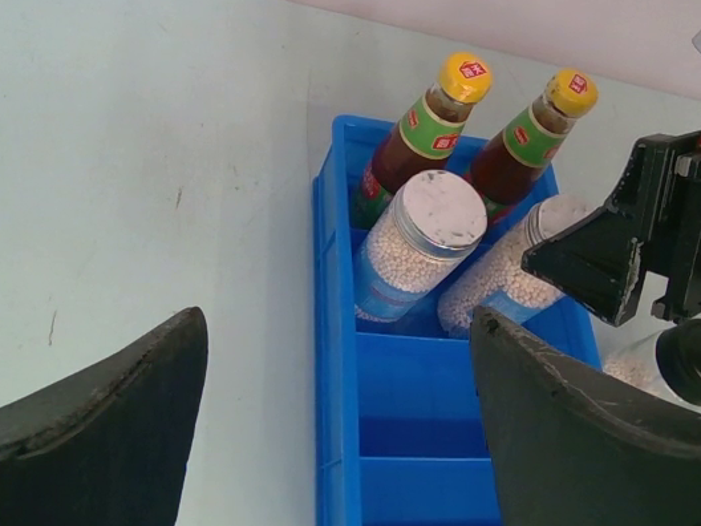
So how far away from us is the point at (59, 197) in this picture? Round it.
0.44 meters.

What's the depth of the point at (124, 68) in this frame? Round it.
0.51 meters.

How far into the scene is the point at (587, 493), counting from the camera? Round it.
0.08 meters.

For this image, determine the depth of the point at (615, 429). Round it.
0.07 meters.

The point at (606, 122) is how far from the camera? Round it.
0.69 meters.

